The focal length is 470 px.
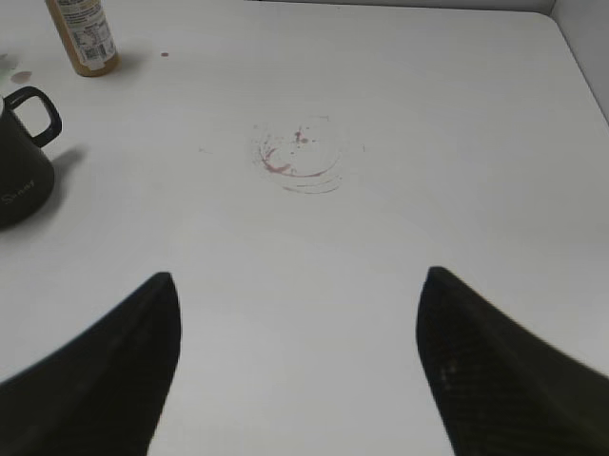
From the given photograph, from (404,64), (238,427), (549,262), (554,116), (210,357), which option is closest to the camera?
(238,427)

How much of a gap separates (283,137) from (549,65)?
33.0 cm

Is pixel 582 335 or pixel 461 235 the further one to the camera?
pixel 461 235

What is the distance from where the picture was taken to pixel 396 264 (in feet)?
1.23

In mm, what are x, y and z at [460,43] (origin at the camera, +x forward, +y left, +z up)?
(575, -188, 205)

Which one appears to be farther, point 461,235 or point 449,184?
point 449,184

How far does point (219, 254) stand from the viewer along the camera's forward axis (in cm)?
38.0

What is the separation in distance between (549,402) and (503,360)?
0.043ft

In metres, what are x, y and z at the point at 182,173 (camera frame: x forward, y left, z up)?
(0.436, 0.116, 0.035)

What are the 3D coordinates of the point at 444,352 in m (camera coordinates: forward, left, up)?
(0.104, -0.031, -0.032)

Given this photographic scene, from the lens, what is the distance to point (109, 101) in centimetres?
50.1

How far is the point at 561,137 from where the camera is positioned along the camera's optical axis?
0.47 metres

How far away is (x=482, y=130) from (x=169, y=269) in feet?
1.09

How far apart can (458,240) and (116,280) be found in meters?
0.28

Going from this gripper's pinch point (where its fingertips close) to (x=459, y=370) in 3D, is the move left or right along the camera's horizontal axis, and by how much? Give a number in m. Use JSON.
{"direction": "right", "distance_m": 0.033}

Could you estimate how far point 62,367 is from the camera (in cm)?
7.7

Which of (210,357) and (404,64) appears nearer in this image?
(210,357)

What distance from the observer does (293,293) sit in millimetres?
358

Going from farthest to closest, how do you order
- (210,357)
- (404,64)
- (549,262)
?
(404,64) → (549,262) → (210,357)

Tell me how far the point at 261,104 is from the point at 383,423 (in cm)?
33.4

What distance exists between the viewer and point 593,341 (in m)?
0.34

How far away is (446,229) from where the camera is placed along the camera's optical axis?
1.303 feet

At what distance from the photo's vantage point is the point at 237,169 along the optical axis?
439mm

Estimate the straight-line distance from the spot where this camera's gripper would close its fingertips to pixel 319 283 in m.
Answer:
0.24

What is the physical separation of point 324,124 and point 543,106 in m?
0.23

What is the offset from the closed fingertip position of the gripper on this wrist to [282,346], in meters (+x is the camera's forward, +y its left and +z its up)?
(0.211, 0.016, -0.071)

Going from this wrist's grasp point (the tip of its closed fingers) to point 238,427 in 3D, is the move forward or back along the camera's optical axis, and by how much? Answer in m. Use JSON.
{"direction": "forward", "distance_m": 0.178}
